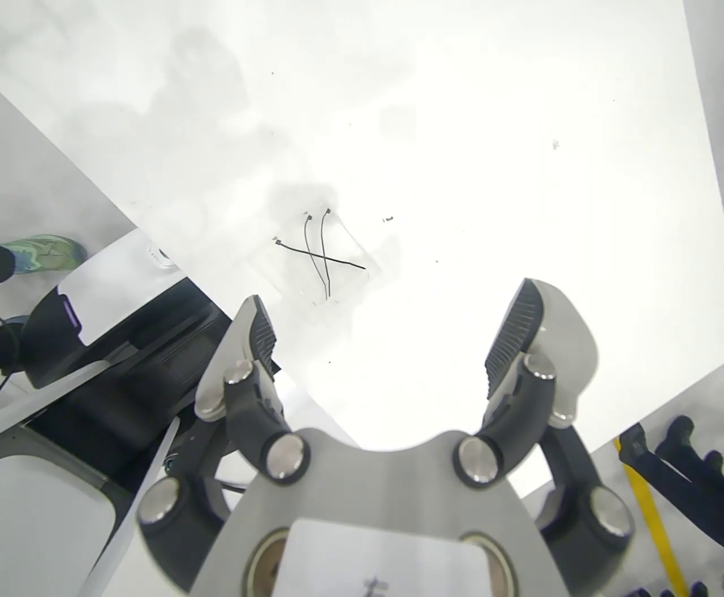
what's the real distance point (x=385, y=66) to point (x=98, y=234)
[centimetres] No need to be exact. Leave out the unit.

113

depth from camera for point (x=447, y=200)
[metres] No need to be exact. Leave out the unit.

0.29

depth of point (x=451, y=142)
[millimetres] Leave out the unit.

274

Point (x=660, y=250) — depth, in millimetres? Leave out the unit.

350

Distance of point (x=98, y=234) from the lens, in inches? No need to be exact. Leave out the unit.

33

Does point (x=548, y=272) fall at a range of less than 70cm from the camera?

Yes.

